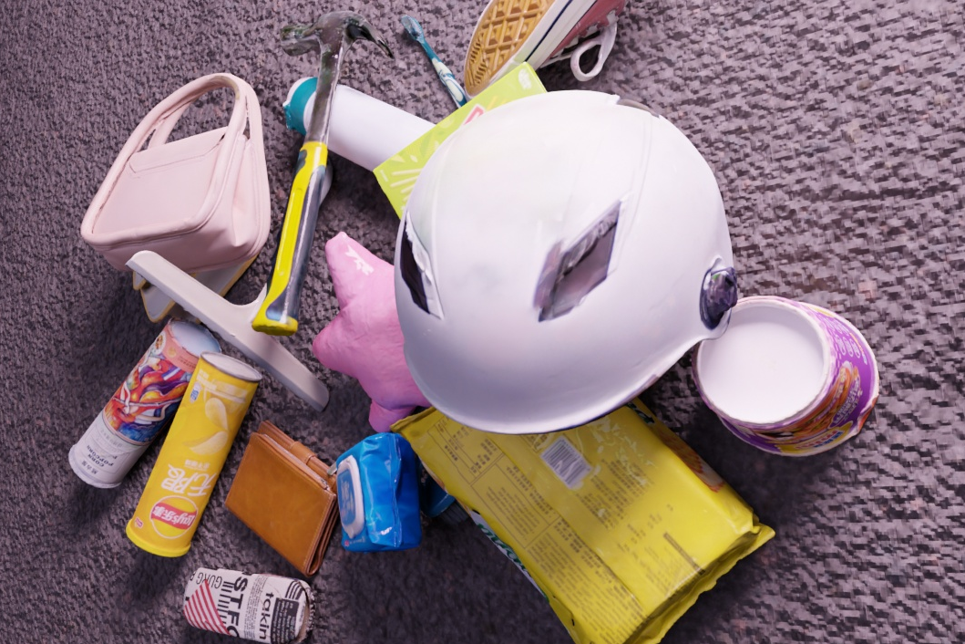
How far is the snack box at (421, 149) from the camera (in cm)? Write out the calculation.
Edges: (385, 194), (532, 67)
Actual size parallel to the image plane ≈ 16.1 cm
Apparent size = √((532 - 385)² + (194 - 67)²) = 194 px
Focal length ≈ 840 px
Distance = focal length · actual size / apparent size = 840 · 16.1 / 194 = 69.7 cm
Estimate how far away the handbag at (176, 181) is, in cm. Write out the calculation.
Edges: (199, 77), (199, 272)
Actual size parallel to the image plane ≈ 20.7 cm
Apparent size = 272 - 77 = 195 px
Distance = focal length · actual size / apparent size = 840 · 20.7 / 195 = 89.2 cm
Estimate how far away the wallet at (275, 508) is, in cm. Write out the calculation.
Edges: (264, 420), (310, 576)
Actual size parallel to the image plane ≈ 16.2 cm
Apparent size = √((310 - 264)² + (576 - 420)²) = 163 px
Distance = focal length · actual size / apparent size = 840 · 16.2 / 163 = 83.5 cm
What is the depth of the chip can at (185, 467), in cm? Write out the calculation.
Edges: (234, 359), (150, 553)
Actual size parallel to the image plane ≈ 22.6 cm
Apparent size = √((234 - 150)² + (553 - 359)²) = 211 px
Distance = focal length · actual size / apparent size = 840 · 22.6 / 211 = 90.0 cm
